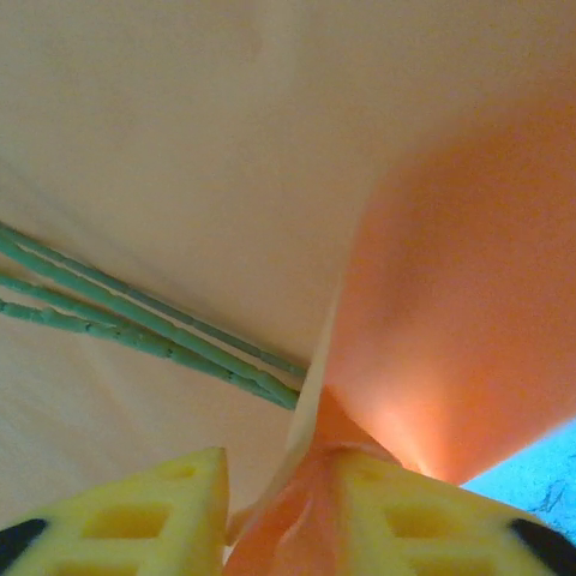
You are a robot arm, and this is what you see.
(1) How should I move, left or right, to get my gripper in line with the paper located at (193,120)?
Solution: left
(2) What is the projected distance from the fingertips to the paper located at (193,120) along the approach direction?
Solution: 55 mm in the pointing direction.
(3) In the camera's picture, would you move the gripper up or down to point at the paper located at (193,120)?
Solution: Nudge it up.
